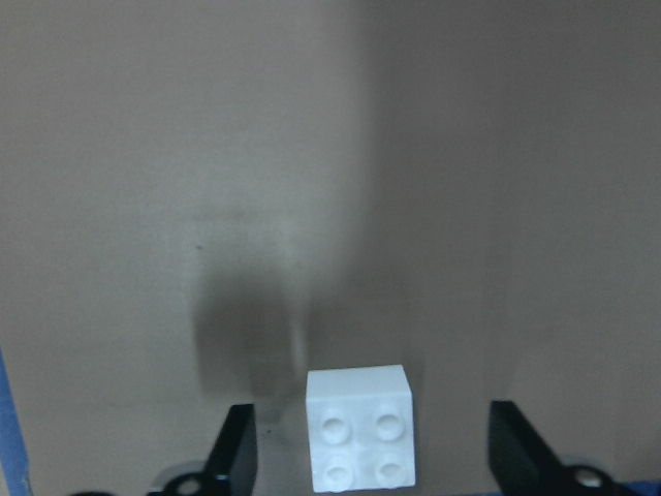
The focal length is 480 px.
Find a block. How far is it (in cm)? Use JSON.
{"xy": [358, 408], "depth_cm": 14.5}
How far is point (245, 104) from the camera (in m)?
0.146
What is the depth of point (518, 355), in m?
0.164
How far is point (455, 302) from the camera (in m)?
0.159
